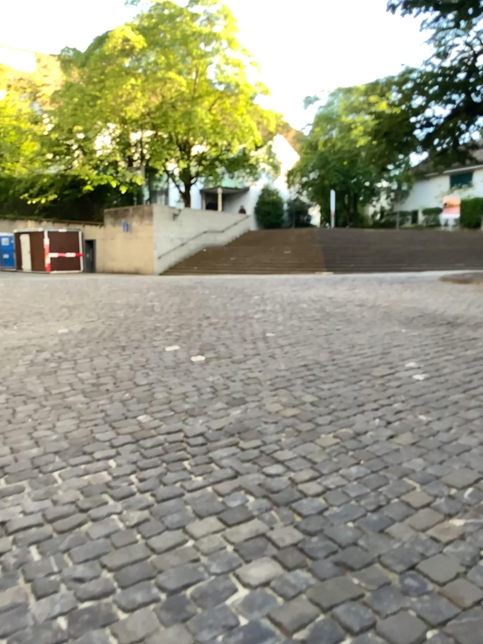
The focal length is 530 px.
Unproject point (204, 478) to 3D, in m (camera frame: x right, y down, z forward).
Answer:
(-0.20, 0.87, 2.81)

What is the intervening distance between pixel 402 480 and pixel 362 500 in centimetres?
31

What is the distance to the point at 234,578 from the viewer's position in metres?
2.00

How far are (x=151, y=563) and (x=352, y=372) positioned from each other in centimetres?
295

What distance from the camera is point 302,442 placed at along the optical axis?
3229mm

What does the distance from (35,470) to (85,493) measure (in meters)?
0.44

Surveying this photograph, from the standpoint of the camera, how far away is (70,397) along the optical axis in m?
4.11

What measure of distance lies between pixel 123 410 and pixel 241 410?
2.82ft

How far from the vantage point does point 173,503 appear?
255 centimetres

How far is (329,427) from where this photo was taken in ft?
11.3

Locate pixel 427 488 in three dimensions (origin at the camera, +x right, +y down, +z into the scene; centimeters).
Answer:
(94, 87, 264)

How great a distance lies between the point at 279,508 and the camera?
8.17ft

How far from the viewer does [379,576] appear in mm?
2002

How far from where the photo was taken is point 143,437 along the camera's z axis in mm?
3348

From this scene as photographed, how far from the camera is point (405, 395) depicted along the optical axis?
13.1ft

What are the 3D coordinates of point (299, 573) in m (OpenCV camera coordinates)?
(0.22, 0.99, 2.01)

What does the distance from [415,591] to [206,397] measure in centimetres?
238
